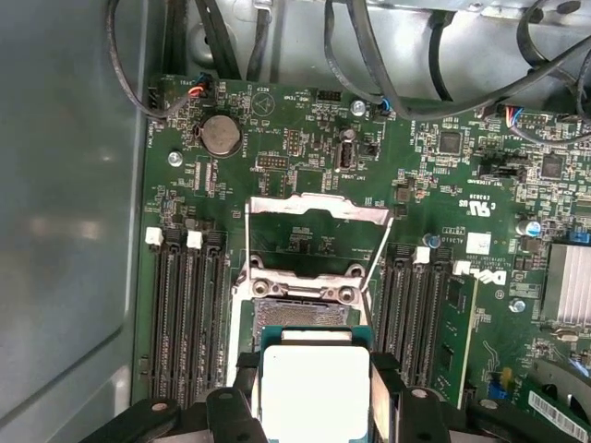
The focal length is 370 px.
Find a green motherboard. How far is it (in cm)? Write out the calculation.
Pixel: (475, 196)
Endpoints: (142, 241), (551, 253)
Size in pixels = √((551 - 142)² + (253 - 241)²) = 409 px
Physical size ≈ 22.4 cm
Distance = focal length · physical size / size in pixels = 370 · 22.4 / 409 = 20.3 cm
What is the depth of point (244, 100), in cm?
19.7
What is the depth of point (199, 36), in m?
0.207
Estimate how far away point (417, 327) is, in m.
0.203
